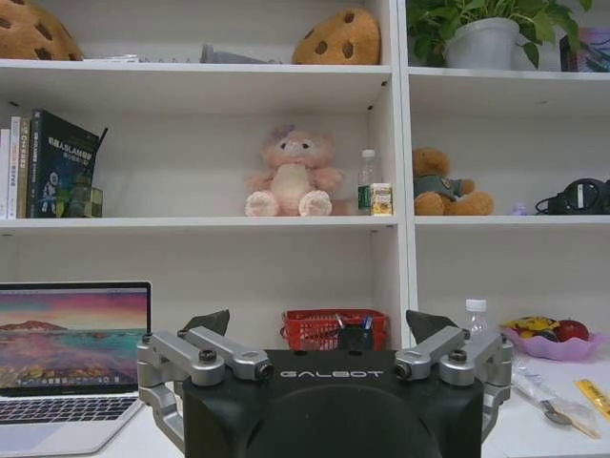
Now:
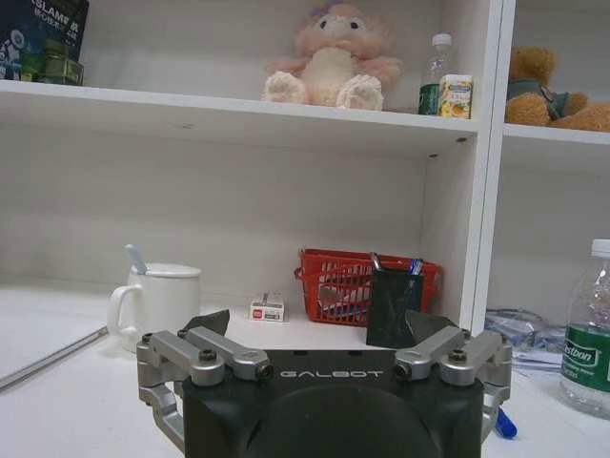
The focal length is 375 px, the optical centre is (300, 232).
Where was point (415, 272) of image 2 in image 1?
[367, 326]
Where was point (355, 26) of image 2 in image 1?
[306, 146]
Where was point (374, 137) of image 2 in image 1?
[328, 228]
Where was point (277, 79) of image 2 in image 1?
[256, 198]
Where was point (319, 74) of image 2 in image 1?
[284, 186]
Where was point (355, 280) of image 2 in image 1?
[327, 334]
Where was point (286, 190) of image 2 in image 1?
[266, 267]
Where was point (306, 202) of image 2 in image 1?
[283, 274]
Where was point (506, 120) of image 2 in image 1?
[416, 213]
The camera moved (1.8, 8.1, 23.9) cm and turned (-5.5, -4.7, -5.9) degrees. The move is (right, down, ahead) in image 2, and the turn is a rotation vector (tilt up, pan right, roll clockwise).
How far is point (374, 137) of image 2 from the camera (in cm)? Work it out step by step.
Same point in image 1: (328, 228)
Lens distortion: small
Without the rotation = (328, 228) rotated by (5.5, 4.7, 5.9) degrees = (362, 196)
Parallax in y = 196 − 137 = 59 px
Pixels from centre = 196 − 232 = -36 px
Depth = (focal length × move down − pixels from centre × move ahead) ÷ parallax = (375 × 8.1 − (-36) × 23.9) ÷ 59 = (3037.5 − (-860.4)) ÷ 59 = 3897.9 ÷ 59 = 66.1 cm
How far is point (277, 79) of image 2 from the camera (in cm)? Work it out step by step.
Same point in image 1: (256, 198)
Lens distortion: small
Without the rotation = (256, 198) rotated by (5.5, 4.7, 5.9) degrees = (292, 159)
Parallax in y = 159 − 79 = 80 px
Pixels from centre = 159 − 232 = -73 px
Depth = (focal length × move down − pixels from centre × move ahead) ÷ parallax = (375 × 8.1 − (-73) × 23.9) ÷ 80 = (3037.5 − (-1744.7)) ÷ 80 = 4782.2 ÷ 80 = 59.8 cm
